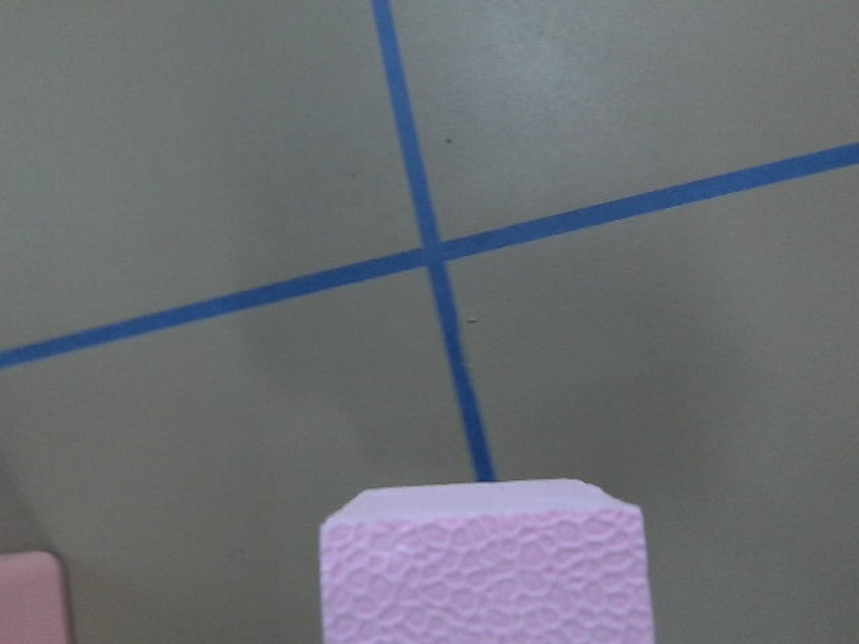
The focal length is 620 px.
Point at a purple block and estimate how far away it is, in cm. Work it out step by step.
Location: (529, 562)
Edges: (321, 562), (646, 562)
Size in pixels = 646 − 321 = 325 px
Actual size ≈ 6.4 cm
Distance from the camera = focal length × actual size ÷ size in pixels = 620 × 6.4 ÷ 325 = 12.2 cm
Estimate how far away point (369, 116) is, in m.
0.340
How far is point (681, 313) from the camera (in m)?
0.303
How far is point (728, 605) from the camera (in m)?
0.288
